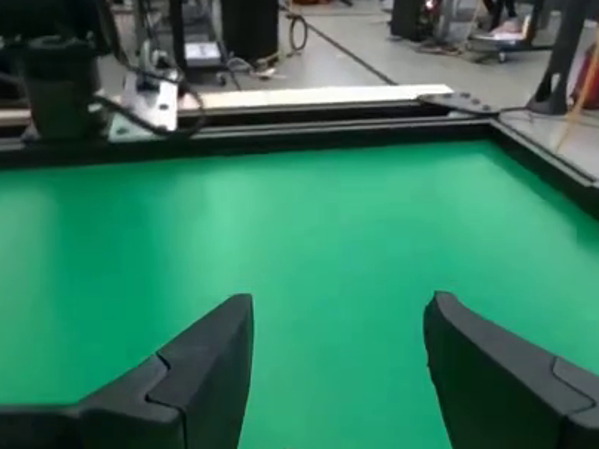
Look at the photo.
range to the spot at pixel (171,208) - 32.9 centimetres
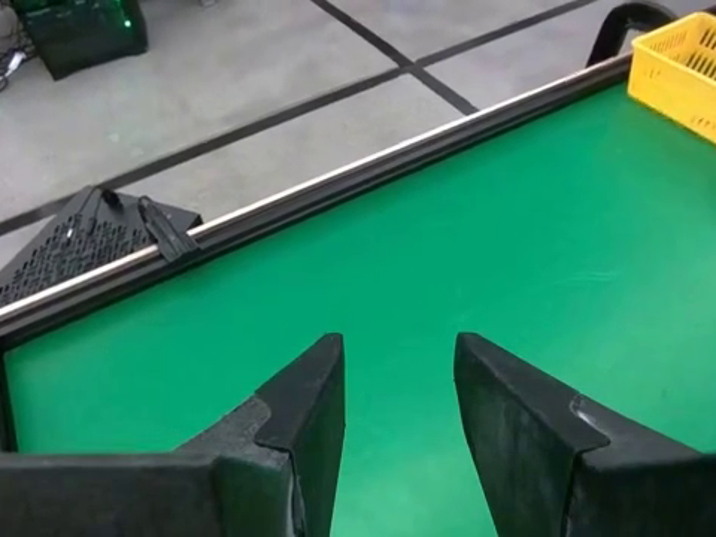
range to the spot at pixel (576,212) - 43.4 centimetres
